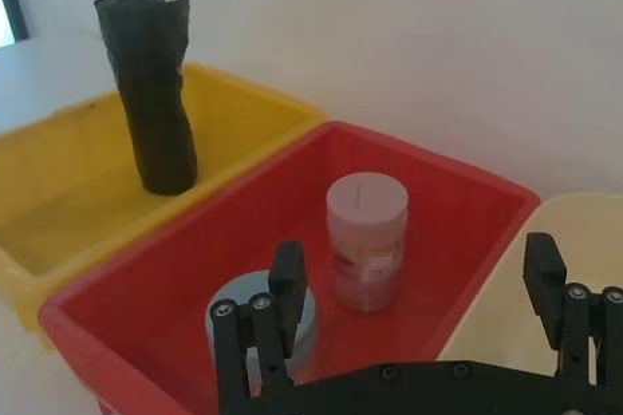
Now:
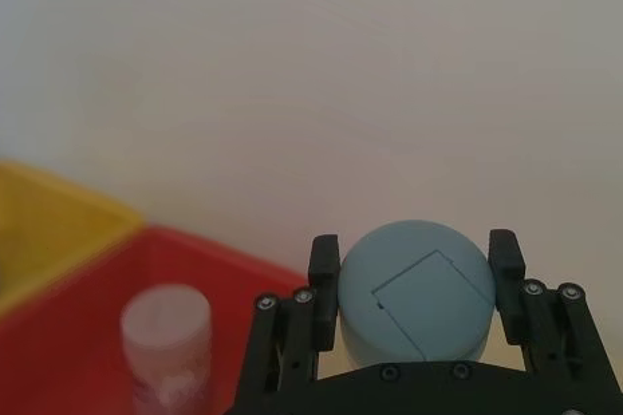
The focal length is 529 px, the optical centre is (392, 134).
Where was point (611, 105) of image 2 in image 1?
out of view
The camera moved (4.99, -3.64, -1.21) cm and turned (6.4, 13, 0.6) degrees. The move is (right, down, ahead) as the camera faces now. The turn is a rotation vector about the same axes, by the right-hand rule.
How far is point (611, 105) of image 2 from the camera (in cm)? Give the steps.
Same point in image 1: out of view, so can't triangulate
Depth by eye ~ 33.0 cm
